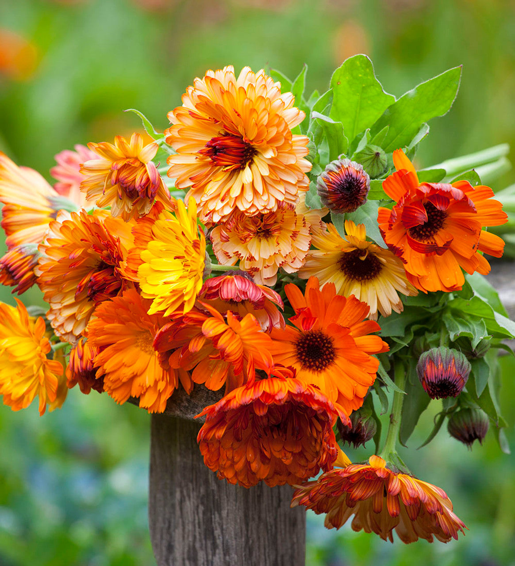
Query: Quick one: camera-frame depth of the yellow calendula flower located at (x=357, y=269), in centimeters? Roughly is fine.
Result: Roughly 38 cm.
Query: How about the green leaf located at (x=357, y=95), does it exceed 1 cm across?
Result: Yep
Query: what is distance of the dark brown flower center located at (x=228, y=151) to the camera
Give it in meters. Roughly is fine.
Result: The camera is 0.36 m from the dark brown flower center located at (x=228, y=151).
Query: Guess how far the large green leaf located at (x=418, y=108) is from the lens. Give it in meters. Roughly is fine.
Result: The camera is 0.40 m from the large green leaf located at (x=418, y=108).
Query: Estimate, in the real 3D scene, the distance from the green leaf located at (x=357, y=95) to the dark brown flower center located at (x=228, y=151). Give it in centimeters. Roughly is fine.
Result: 7 cm or so.
